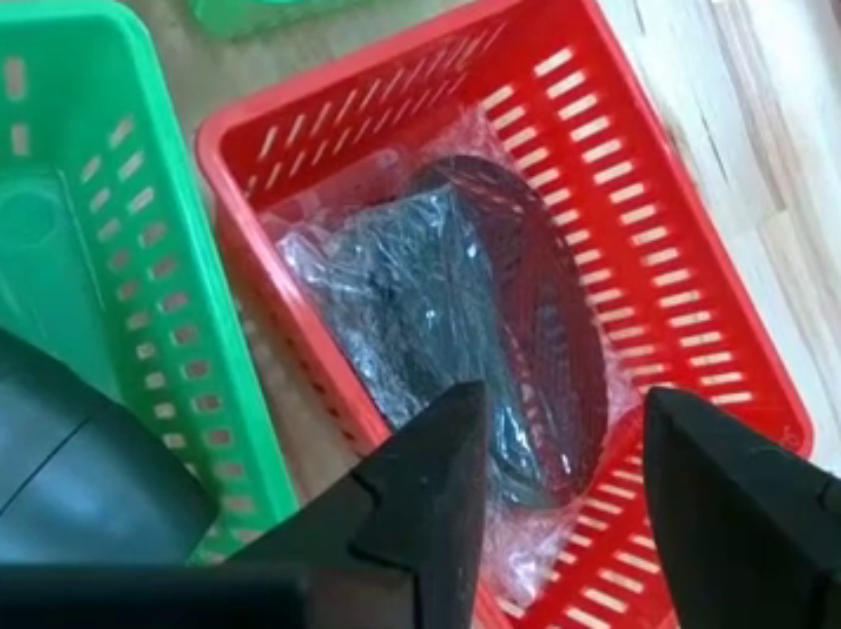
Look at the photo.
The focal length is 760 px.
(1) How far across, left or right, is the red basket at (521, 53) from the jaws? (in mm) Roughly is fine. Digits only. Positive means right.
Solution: -3
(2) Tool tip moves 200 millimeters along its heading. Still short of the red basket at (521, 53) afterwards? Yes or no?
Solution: no
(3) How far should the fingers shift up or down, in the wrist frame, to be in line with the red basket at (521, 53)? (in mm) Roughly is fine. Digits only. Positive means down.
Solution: -41
